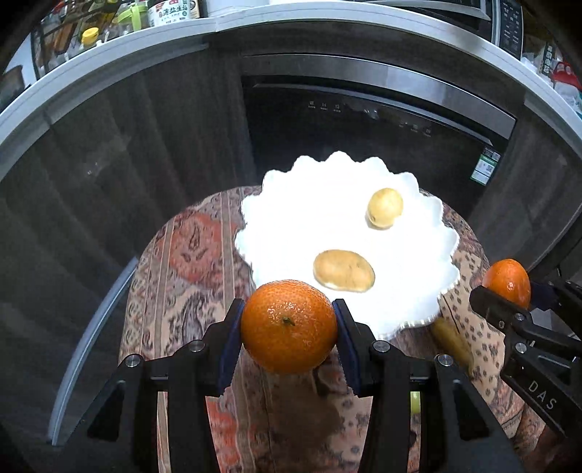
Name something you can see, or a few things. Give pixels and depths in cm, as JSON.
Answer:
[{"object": "patterned cloth", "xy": [181, 284], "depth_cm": 28.8}, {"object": "white scalloped bowl", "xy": [276, 218], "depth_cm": 30.8}]

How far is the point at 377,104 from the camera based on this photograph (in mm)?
339

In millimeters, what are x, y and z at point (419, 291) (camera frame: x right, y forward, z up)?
(161, 235, -54)

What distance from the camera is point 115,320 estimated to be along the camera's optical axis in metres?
0.351

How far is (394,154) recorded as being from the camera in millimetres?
407

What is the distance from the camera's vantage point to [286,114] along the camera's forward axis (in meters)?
0.443

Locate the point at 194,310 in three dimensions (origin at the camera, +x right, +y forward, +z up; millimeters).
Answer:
(-122, 264, -81)

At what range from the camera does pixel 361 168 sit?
335 millimetres

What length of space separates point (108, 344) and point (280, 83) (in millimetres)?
679

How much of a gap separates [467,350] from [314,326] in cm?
24.1

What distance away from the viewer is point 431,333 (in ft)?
0.747

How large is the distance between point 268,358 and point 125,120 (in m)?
0.403

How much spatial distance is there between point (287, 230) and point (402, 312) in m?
0.186

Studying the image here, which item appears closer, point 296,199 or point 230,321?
point 230,321

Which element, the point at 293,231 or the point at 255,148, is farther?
the point at 255,148

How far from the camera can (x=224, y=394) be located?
203 millimetres

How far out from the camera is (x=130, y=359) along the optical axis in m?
0.061

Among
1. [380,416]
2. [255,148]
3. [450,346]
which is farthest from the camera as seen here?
[255,148]
